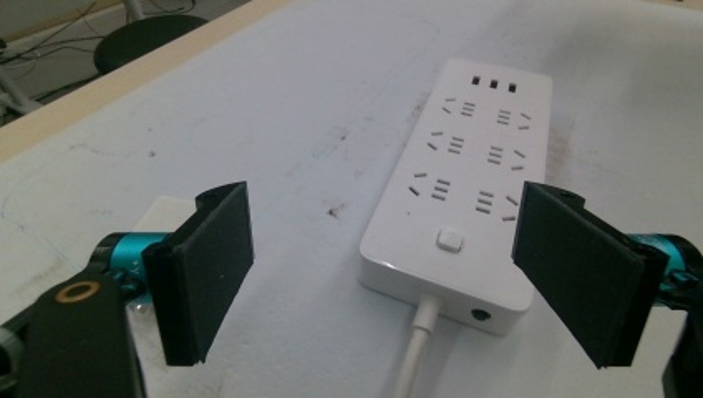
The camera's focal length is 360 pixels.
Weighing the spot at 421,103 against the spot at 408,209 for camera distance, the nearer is the spot at 408,209.
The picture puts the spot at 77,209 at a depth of 24.2 cm.
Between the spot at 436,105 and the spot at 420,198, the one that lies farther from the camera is the spot at 436,105.
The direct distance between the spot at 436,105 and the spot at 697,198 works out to 18.6 cm.
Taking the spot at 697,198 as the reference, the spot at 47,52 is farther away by 142.1 cm.
